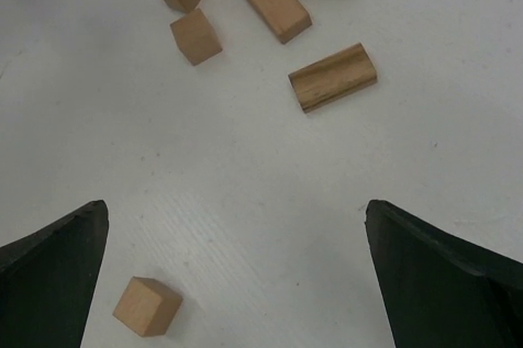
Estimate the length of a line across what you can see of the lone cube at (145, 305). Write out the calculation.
Physical size ≈ 4.0 cm
Edge pixels: (122, 293), (171, 320)
Size in pixels = √((171 − 122)² + (320 − 293)²) = 56 px
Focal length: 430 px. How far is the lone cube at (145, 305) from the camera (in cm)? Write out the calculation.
Distance = focal length × physical size / size in pixels = 430 × 4.0 / 56 = 30.7 cm
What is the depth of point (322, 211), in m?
0.30
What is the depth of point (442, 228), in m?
0.27
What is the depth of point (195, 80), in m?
0.38
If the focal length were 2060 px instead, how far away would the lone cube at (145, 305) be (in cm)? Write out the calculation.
Distance = focal length × physical size / size in pixels = 2060 × 4.0 / 56 = 147.1 cm
